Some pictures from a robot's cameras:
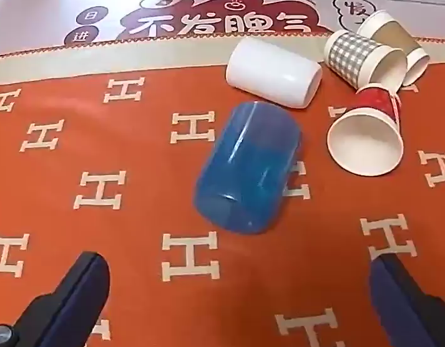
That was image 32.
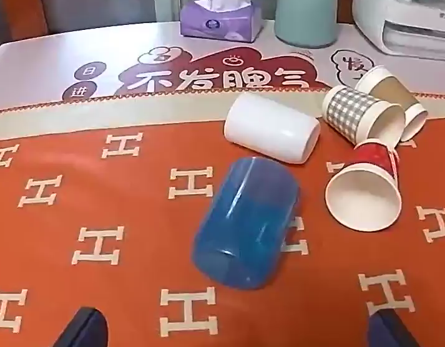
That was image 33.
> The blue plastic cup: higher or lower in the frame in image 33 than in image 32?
lower
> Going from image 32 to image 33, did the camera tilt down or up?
up
